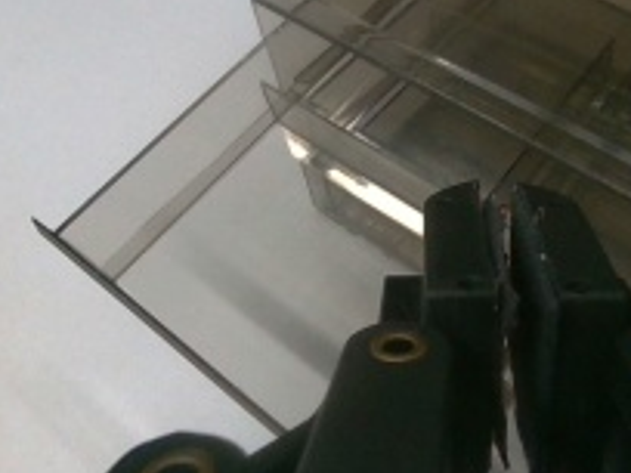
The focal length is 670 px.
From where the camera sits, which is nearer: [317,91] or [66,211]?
[317,91]

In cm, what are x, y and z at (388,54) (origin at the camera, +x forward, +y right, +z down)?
(16.6, 1.8, -4.6)

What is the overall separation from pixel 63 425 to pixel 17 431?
0.015 m

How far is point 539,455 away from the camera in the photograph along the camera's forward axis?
7.9cm

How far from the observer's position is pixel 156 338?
0.833 feet

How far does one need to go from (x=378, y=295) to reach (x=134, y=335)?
0.290 feet

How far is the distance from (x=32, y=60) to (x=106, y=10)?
0.043 meters

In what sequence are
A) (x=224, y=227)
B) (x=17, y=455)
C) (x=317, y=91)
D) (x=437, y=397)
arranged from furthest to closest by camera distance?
1. (x=224, y=227)
2. (x=17, y=455)
3. (x=317, y=91)
4. (x=437, y=397)

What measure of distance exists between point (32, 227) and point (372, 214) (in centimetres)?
14.3

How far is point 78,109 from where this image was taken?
0.320 m

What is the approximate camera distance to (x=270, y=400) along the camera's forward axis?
0.234 m

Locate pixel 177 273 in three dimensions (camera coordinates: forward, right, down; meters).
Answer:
(0.266, -0.050, 0.014)

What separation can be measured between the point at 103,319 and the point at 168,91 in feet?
0.367

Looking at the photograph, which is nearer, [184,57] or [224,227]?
[224,227]

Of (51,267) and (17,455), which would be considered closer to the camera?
(17,455)

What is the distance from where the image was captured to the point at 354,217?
0.250 metres

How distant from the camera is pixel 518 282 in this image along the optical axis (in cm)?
8.9

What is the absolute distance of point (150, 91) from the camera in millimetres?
319

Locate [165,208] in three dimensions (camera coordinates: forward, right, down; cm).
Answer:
(18.4, -3.8, -0.8)

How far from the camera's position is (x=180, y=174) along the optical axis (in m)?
0.182

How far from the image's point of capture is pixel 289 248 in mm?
263

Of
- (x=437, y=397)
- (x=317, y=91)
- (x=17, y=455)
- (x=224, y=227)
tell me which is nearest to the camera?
(x=437, y=397)

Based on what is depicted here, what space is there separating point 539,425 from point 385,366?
2.4 centimetres
